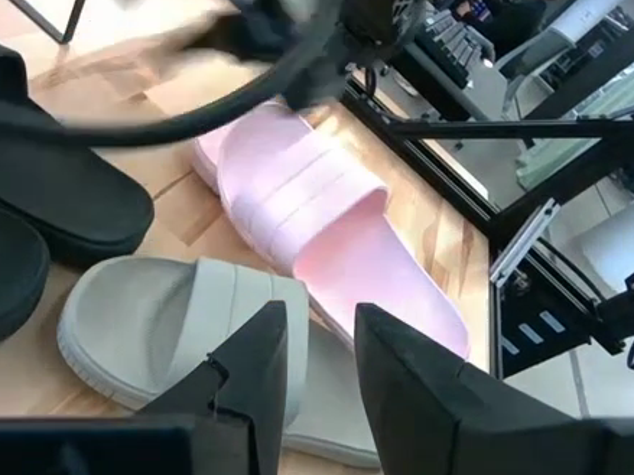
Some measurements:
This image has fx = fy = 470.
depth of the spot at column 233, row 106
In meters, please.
0.237 m.
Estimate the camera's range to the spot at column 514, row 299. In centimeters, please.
82.4 cm.
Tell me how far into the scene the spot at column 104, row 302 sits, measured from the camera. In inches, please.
10.2 in.
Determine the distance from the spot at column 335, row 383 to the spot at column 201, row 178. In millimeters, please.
209 mm.
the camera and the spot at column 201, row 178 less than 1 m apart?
Yes.
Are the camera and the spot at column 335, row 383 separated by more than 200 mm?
Yes.
